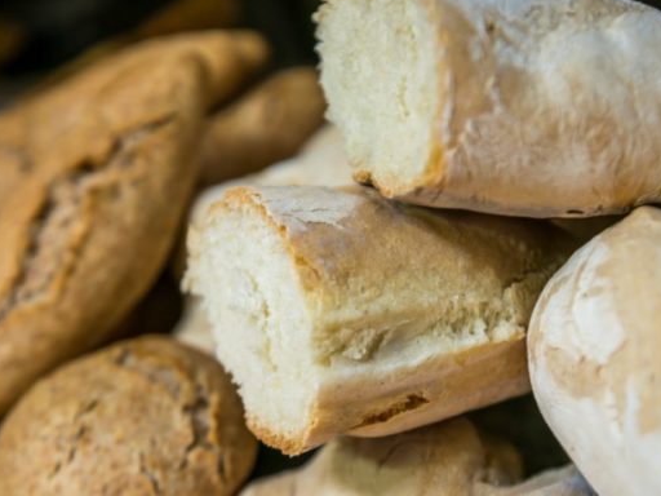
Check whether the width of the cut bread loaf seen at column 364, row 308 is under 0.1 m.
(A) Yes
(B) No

A

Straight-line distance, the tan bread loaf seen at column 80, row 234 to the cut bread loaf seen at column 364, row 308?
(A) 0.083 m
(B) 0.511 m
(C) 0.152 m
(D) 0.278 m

C

